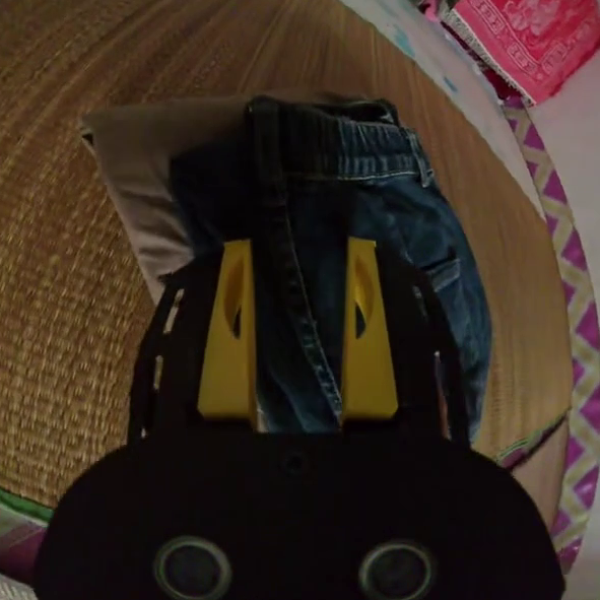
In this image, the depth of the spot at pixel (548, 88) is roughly 120.7 cm.
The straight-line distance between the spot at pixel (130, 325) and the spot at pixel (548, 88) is 261.4 cm.
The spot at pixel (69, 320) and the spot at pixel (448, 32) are 233.5 cm apart.
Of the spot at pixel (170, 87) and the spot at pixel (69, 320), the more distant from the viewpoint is the spot at pixel (170, 87).
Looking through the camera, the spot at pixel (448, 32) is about 120.8 cm away.
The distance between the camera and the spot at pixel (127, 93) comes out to 23.7 cm.
